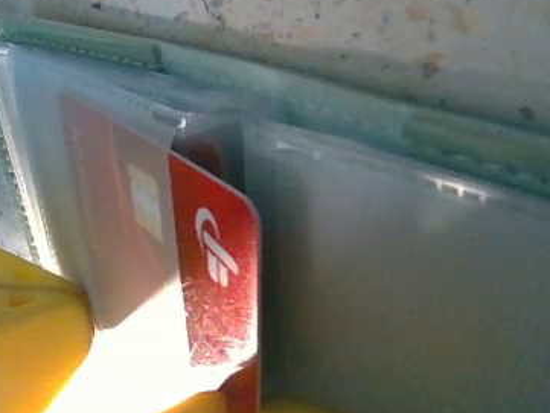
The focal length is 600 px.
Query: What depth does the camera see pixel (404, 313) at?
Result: 7.2 cm
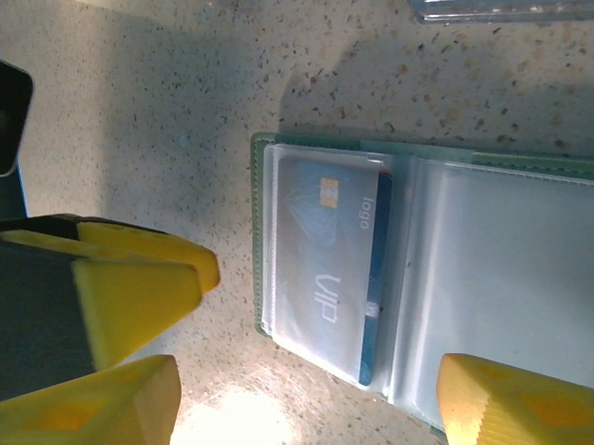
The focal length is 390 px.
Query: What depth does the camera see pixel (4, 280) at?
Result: 11.3 cm
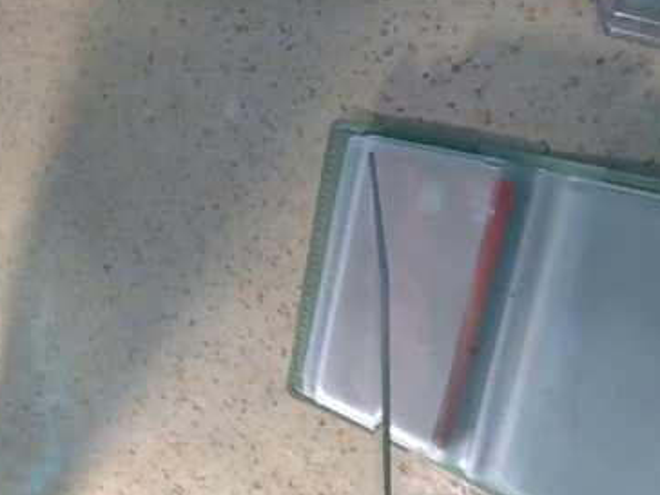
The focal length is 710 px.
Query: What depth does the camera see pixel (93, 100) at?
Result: 37.5 cm
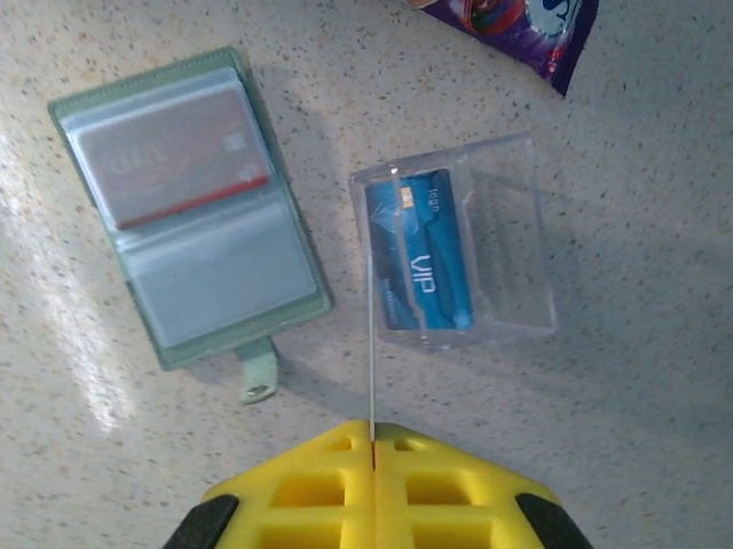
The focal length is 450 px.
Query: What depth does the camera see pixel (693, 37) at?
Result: 29.3 cm
